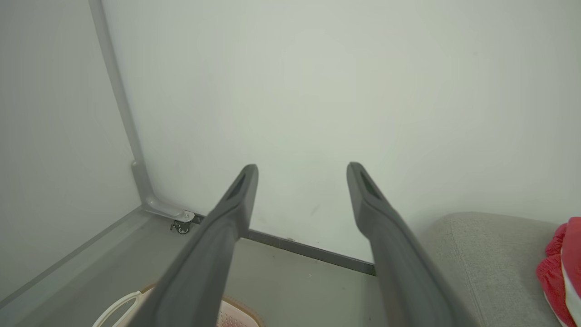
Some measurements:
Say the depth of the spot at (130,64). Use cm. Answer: 60.4 cm.
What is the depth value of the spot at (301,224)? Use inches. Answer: 26.1 in.
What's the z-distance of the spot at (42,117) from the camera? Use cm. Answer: 48.5 cm.
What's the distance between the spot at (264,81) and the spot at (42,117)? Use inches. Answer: 20.4 in.
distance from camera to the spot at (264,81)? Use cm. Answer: 50.2 cm.
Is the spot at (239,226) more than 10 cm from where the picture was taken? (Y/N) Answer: N.
